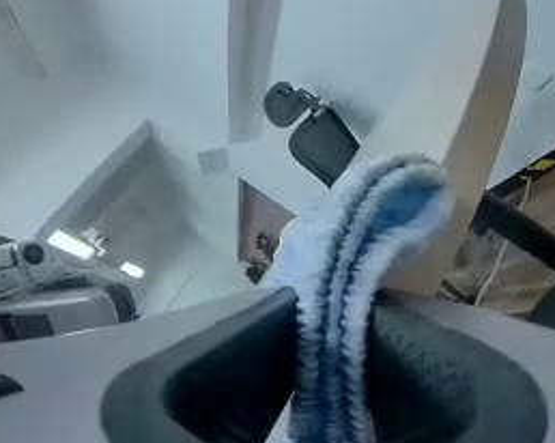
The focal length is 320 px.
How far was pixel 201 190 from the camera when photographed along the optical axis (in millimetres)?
4051

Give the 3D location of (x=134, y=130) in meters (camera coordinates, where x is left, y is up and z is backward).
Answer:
(1.070, 0.627, -2.292)

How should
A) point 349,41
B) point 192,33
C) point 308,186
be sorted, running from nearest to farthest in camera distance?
point 349,41 → point 192,33 → point 308,186

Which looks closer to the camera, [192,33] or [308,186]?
[192,33]

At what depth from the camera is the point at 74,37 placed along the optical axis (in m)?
2.246

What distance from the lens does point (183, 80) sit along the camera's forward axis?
1868 mm

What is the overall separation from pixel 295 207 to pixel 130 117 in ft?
4.643

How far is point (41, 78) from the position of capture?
233.0 centimetres

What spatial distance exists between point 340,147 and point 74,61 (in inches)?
97.77

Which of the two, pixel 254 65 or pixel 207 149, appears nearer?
pixel 254 65

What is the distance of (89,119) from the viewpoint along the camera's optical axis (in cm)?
228.6

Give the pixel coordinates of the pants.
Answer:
[347,282]

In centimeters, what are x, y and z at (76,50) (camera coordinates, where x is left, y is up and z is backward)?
(177.9, 133.6, -235.8)

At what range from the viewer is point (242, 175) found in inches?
99.49

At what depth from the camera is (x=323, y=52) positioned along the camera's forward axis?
1.221 metres

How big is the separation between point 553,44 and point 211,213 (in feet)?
14.845

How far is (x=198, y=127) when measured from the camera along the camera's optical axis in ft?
7.419

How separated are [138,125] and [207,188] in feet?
5.039
